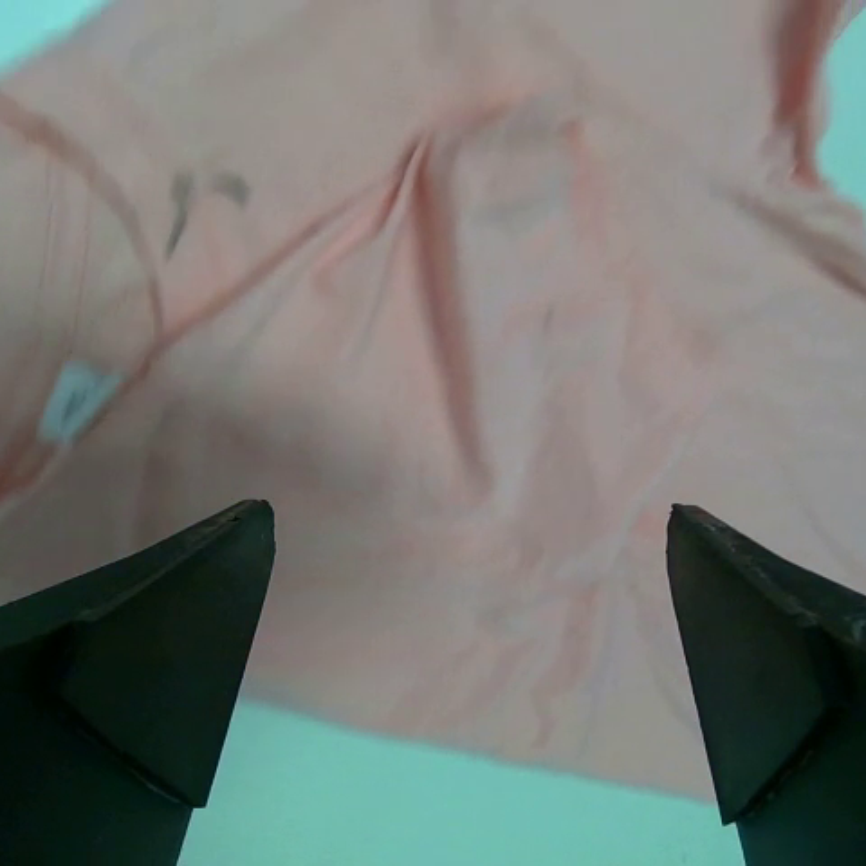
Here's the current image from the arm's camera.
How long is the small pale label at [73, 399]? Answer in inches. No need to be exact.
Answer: 1 in
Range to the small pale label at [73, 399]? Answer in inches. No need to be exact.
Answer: 9 in
